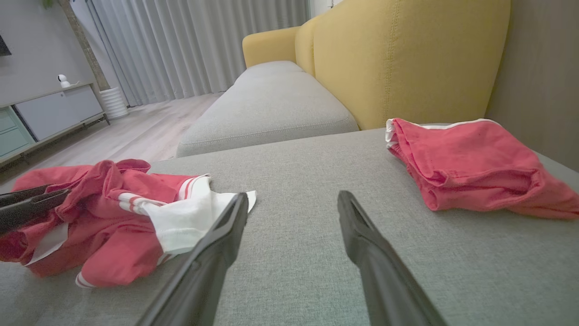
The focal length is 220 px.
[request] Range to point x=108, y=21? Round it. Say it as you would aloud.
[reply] ten feet
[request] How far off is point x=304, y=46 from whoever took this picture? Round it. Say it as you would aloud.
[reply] six feet
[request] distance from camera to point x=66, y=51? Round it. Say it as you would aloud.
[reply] eight feet
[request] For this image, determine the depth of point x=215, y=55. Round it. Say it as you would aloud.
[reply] eleven feet
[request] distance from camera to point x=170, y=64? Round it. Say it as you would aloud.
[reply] eleven feet
